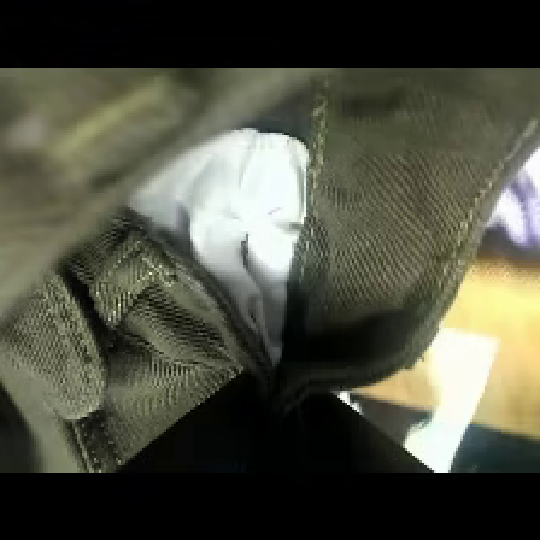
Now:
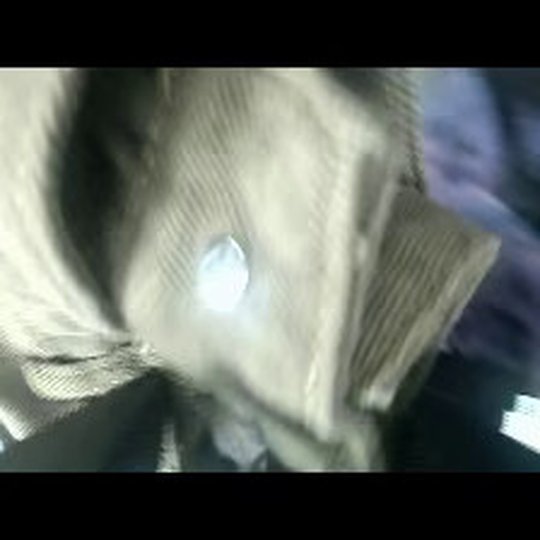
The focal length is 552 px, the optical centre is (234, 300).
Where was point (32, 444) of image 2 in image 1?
on the gripper
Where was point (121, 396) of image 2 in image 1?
on the gripper
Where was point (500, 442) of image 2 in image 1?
on the gripper
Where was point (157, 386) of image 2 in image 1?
on the gripper
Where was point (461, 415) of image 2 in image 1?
on the gripper
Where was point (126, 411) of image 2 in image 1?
on the gripper
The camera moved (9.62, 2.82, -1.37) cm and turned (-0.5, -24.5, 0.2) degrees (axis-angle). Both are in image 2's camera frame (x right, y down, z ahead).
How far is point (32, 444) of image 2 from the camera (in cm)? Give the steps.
Same point in image 1: it moves with the camera, so can't triangulate
Depth by eye ≈ 10.9 cm
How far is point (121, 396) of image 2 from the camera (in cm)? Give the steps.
Same point in image 1: it moves with the camera, so can't triangulate
Depth by eye ≈ 13.7 cm
